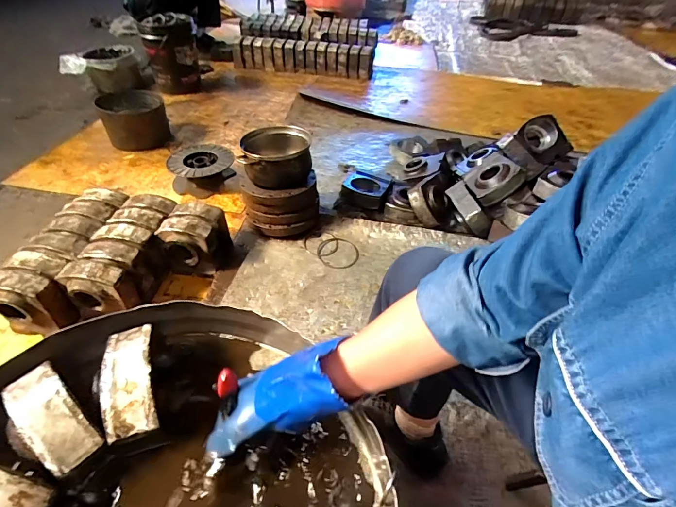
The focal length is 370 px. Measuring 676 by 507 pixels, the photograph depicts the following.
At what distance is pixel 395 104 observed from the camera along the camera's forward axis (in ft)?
7.099

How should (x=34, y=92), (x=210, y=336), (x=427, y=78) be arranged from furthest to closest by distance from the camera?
1. (x=427, y=78)
2. (x=34, y=92)
3. (x=210, y=336)

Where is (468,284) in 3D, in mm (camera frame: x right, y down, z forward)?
(119, 28, 340)

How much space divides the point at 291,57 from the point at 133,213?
1720 millimetres

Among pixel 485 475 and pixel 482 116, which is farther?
pixel 482 116

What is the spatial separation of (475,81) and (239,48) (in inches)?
60.36

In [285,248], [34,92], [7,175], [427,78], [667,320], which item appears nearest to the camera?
[667,320]

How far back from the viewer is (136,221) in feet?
3.626

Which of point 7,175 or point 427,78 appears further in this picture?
point 427,78

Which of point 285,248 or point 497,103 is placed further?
point 497,103

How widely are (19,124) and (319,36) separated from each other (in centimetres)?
177.3

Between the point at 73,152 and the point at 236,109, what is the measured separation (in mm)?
786

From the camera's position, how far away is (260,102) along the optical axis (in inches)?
78.87

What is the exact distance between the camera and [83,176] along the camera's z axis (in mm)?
1601

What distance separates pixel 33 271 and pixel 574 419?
1190 millimetres

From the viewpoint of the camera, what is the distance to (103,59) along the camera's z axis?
7.310ft

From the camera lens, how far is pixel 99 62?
7.243 feet

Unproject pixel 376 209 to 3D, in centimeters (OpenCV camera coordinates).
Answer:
(14.1, -16.2, 136.2)

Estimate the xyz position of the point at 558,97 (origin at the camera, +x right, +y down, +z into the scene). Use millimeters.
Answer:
(1312, -930, 2228)

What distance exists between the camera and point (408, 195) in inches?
53.02

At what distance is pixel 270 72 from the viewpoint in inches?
93.59

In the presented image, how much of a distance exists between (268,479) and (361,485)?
0.124 meters

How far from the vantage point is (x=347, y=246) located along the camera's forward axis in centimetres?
125.4
